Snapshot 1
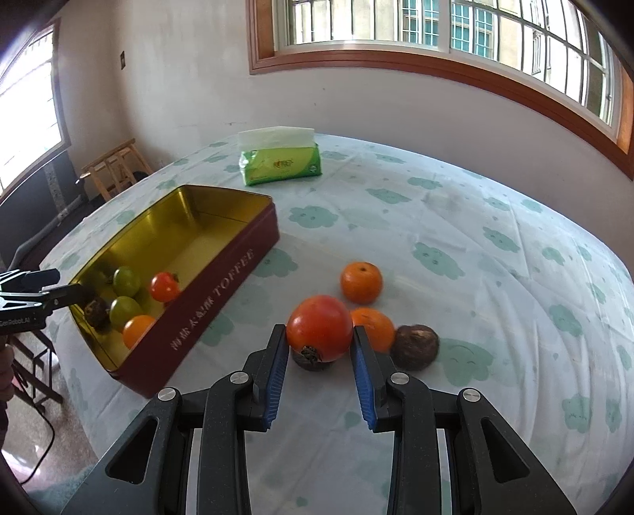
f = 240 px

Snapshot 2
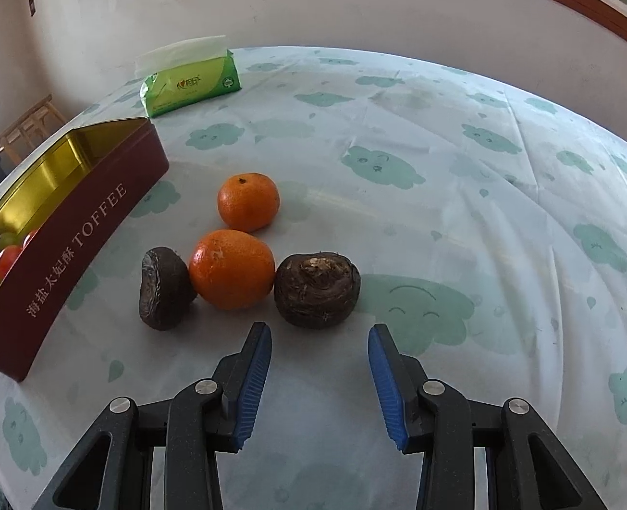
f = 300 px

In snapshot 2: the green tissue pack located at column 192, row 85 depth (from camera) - 31 centimetres
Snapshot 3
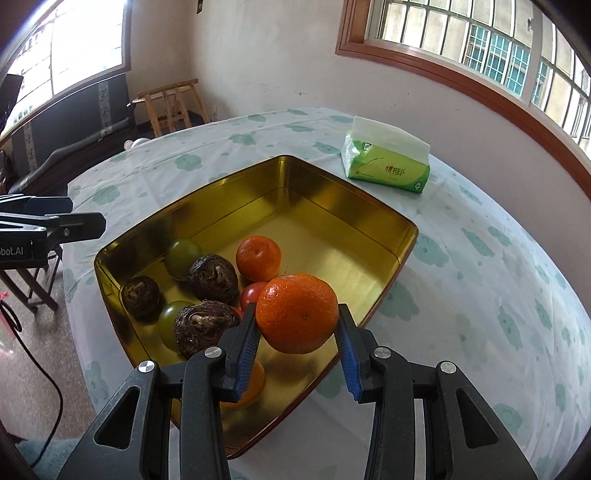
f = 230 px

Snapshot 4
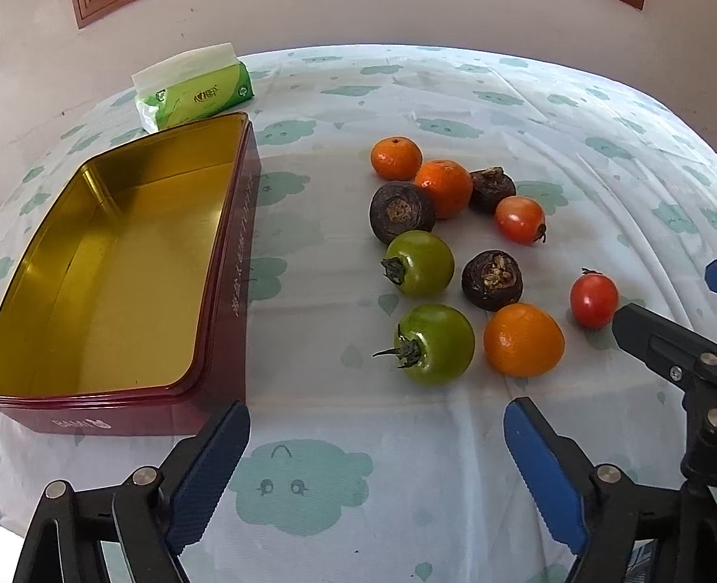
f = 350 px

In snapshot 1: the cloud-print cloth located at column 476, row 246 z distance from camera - 27 centimetres
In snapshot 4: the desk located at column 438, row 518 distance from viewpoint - 12 centimetres
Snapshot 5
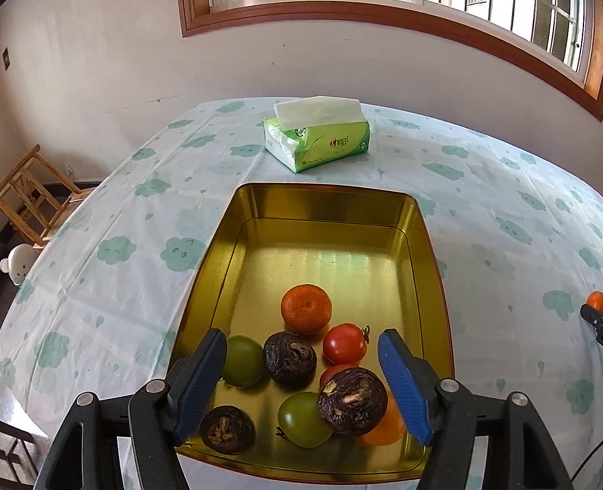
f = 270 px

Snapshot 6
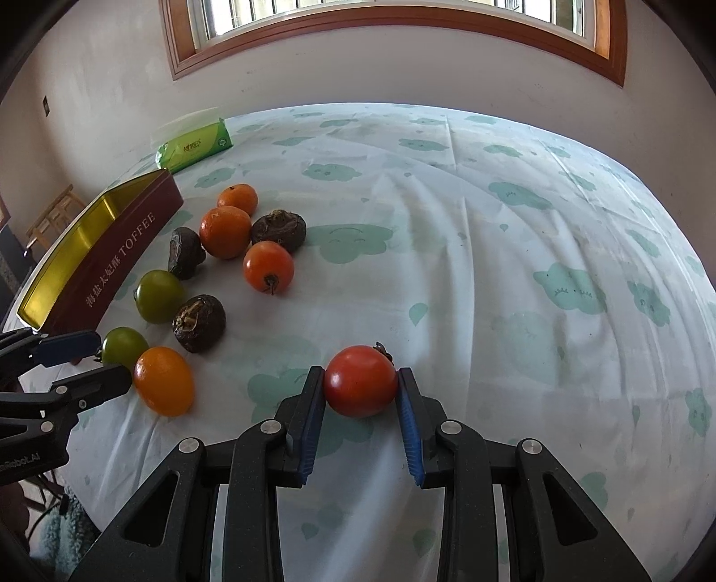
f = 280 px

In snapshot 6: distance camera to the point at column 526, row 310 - 15 centimetres
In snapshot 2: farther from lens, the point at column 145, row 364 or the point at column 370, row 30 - the point at column 370, row 30
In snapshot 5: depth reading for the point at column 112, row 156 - 115 centimetres
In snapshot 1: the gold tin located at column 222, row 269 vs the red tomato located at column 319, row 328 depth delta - 10 centimetres
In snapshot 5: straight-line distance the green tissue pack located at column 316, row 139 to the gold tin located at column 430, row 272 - 23 centimetres
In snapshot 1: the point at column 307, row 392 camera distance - 16 centimetres
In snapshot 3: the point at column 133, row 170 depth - 30 centimetres
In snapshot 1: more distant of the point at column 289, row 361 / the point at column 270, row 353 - the point at column 289, row 361
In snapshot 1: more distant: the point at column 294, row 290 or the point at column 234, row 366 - the point at column 294, row 290
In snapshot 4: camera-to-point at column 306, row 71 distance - 45 centimetres
